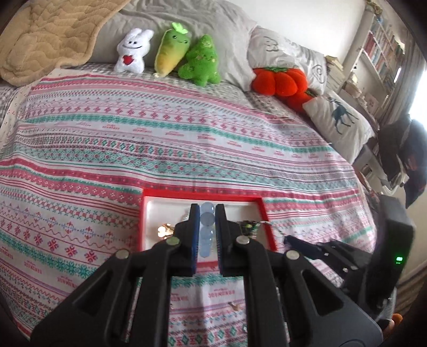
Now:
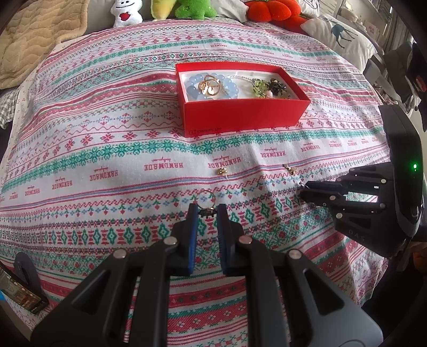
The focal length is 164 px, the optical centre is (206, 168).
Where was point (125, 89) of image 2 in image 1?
[92, 188]
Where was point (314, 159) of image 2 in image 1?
hidden
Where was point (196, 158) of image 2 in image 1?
hidden
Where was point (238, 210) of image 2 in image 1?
[177, 336]
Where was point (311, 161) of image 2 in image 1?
hidden
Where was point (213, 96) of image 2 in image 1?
hidden
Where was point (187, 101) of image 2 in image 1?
hidden
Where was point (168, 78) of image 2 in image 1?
[137, 187]
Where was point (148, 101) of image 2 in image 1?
[112, 217]
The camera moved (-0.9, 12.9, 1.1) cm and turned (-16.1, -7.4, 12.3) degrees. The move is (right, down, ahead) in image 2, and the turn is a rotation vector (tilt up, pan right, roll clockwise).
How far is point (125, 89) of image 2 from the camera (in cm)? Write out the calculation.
Same point in image 1: (92, 188)
Lens distortion: too large to triangulate
Depth by eye ≈ 21.8 cm
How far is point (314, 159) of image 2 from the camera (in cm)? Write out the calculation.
Same point in image 1: hidden, so can't triangulate
Depth by eye ≈ 20.3 cm
